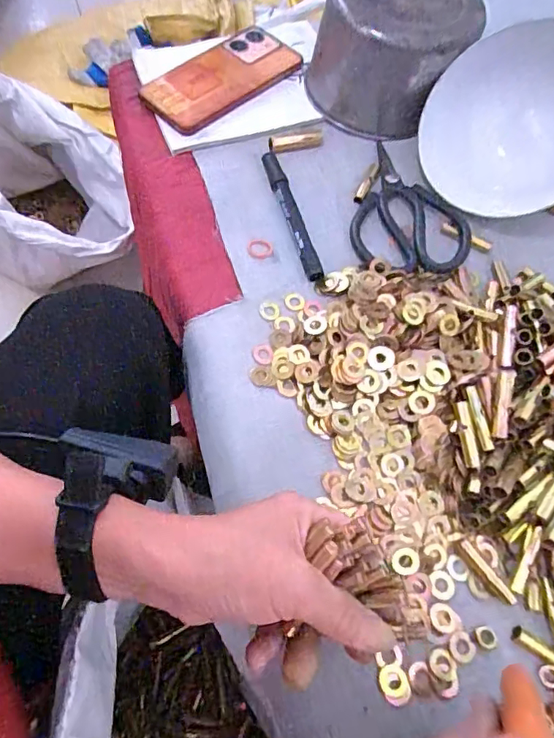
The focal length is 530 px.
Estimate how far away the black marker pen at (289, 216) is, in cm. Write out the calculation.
Edge pixels: (266, 151), (318, 283)
Physical span across the view: about 12.2 cm
Span in pixels = sqrt((318 - 266)^2 + (283 - 151)^2) = 142 px
Distance = focal length * physical span / span in pixels = 530 * 12.2 / 142 = 45.5 cm
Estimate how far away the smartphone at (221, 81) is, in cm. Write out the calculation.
Edge pixels: (158, 116), (285, 43)
Physical span across the view: about 14.7 cm
Span in pixels = sqrt((285 - 158)^2 + (116 - 43)^2) = 146 px
Distance = focal length * physical span / span in pixels = 530 * 14.7 / 146 = 53.4 cm
